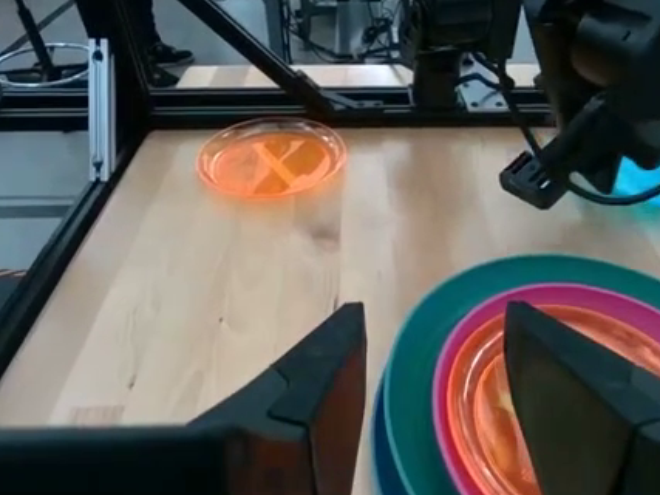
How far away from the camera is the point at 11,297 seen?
42.2 cm

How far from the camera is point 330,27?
3.118 meters

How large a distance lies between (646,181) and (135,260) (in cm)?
50.7

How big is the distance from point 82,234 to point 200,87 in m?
0.263

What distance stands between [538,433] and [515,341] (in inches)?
0.68

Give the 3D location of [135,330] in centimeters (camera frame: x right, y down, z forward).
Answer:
(-14.5, 6.3, 39.6)

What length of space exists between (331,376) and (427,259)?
1.217 feet

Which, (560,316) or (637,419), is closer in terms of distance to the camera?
(637,419)

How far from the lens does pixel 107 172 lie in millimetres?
547

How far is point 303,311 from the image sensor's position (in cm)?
39.8

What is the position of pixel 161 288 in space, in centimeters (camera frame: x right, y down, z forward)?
(-13.6, 3.4, 42.8)

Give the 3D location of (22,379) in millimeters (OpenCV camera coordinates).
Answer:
(-211, 92, 370)

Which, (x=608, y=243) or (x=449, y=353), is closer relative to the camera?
(x=449, y=353)

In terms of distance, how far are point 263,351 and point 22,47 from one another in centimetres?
340.8

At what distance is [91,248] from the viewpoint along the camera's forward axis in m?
0.472

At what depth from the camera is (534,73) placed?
0.698 metres

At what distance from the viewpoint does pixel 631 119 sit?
0.300 m

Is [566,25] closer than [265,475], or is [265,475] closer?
[265,475]

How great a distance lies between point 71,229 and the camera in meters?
0.488

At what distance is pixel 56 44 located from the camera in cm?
288.4

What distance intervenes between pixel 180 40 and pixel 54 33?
77.9 cm

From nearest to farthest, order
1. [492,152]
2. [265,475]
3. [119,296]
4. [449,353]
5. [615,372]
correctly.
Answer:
[265,475], [615,372], [449,353], [119,296], [492,152]

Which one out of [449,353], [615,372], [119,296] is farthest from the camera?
[119,296]
